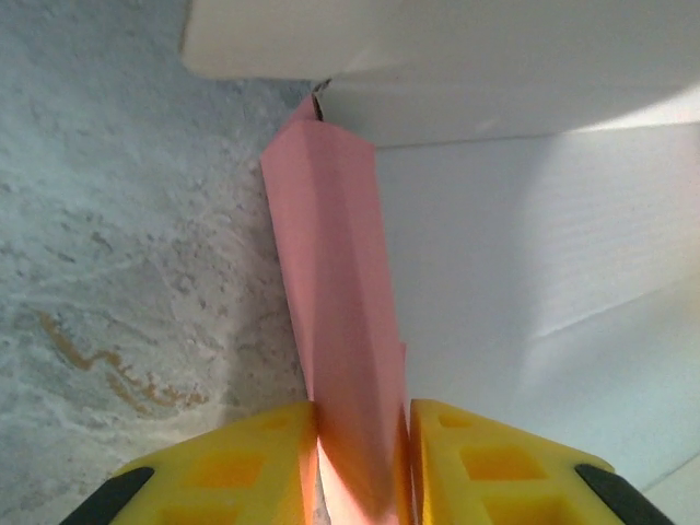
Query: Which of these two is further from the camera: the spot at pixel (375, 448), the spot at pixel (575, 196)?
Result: The spot at pixel (575, 196) is deeper.
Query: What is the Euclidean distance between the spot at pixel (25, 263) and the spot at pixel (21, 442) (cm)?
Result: I'd say 3.1 centimetres.
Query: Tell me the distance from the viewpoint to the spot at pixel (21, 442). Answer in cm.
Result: That's 7.2 centimetres.
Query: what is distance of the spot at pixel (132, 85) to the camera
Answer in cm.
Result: 7.9 centimetres or so.
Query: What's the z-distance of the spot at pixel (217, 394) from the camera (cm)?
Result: About 8.8 centimetres from the camera.
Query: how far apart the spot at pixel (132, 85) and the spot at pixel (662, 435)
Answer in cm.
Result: ~20.7 centimetres
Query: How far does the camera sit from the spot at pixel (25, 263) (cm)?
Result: The depth is 7.2 centimetres.
